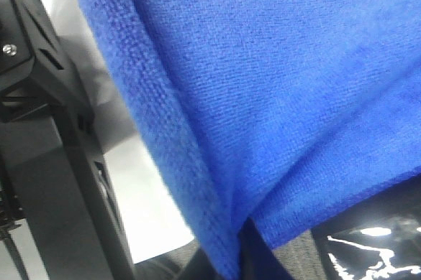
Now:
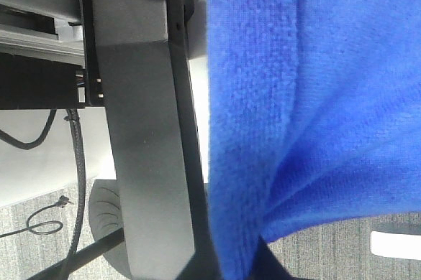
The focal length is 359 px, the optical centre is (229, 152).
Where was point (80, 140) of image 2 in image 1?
[16, 254]
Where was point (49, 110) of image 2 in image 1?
out of view
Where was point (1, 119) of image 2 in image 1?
out of view
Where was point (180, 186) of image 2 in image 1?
[98, 258]
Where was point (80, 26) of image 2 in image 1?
out of view
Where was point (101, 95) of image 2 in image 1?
[20, 208]
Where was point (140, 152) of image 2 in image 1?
[60, 243]
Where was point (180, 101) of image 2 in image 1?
[84, 189]
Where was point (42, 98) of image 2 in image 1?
out of view
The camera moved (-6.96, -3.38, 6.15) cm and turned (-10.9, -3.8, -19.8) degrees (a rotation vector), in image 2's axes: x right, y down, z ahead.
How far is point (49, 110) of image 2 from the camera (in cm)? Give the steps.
Match in image 1: out of view, so can't triangulate
Depth by eye ≈ 33.6 cm
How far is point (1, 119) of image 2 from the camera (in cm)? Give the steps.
Match in image 1: out of view, so can't triangulate
Depth by eye ≈ 30.8 cm
